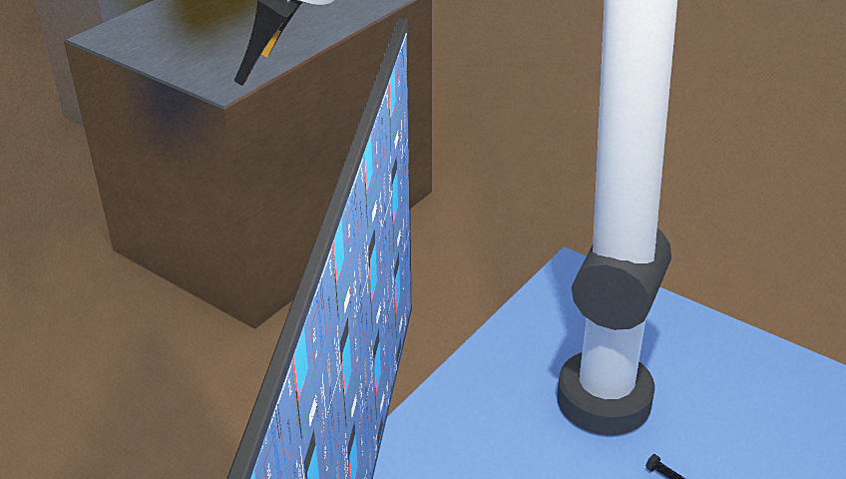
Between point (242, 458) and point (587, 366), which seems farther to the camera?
point (587, 366)

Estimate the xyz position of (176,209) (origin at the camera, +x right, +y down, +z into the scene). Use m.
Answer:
(-0.508, -0.063, 2.143)

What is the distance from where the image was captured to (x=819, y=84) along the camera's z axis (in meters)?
3.020

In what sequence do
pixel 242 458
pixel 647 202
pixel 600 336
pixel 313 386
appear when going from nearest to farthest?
1. pixel 242 458
2. pixel 313 386
3. pixel 647 202
4. pixel 600 336

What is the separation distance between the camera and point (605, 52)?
0.872 meters

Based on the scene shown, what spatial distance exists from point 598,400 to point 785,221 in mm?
1582

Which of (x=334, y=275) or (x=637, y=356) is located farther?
(x=637, y=356)

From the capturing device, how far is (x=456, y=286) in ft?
7.558

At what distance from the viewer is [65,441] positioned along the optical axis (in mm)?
1952

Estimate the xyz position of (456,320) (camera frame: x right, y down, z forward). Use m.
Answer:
(0.071, 0.173, 2.215)

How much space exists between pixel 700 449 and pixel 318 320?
613 millimetres

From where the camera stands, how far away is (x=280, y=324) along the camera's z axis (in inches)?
86.92

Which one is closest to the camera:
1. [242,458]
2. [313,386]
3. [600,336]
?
[242,458]

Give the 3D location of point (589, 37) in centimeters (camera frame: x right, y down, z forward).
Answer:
(52.1, -63.4, 326.5)

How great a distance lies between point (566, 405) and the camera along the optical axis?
109.7 centimetres

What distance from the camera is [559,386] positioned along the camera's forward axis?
3.642 ft

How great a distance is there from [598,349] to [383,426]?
0.261 m

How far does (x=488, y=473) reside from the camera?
1051mm

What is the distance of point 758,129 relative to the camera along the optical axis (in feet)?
9.267

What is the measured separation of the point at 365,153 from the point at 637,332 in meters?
0.443

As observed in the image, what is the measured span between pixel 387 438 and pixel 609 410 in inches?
9.11

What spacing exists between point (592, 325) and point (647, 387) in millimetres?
112

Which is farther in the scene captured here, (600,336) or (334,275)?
(600,336)
